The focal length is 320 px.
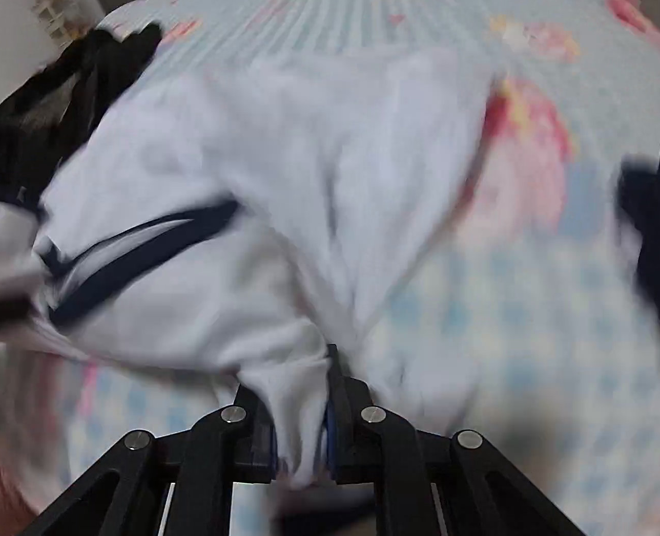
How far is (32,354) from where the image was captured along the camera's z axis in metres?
0.15

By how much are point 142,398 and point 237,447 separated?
0.365 feet

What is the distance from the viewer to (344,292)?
0.516 ft

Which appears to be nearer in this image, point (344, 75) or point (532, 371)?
point (532, 371)

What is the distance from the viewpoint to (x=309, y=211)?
0.18 meters

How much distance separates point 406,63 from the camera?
0.24m

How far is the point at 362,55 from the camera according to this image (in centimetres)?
27.6

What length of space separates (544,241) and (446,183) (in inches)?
2.90

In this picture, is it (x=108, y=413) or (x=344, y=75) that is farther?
(x=344, y=75)

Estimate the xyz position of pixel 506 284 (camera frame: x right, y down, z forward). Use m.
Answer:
(0.096, 0.008, 0.152)

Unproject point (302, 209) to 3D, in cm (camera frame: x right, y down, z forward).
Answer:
(-1.6, -3.4, 18.3)

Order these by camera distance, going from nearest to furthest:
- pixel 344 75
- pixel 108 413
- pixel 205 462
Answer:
1. pixel 205 462
2. pixel 108 413
3. pixel 344 75

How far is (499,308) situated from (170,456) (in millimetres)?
153

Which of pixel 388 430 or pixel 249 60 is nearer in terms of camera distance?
pixel 388 430

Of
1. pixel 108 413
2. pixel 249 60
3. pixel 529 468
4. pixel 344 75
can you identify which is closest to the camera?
pixel 529 468

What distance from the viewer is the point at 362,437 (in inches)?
3.01

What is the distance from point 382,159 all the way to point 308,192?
0.05 m

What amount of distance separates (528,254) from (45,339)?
315 millimetres

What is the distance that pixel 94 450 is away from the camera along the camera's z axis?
127 millimetres

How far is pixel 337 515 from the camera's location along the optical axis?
0.10 meters

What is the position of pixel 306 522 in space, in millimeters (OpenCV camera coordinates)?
(-7, 112, 105)

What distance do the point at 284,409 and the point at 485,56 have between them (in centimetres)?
41.5

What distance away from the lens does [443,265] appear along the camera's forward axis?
162 millimetres
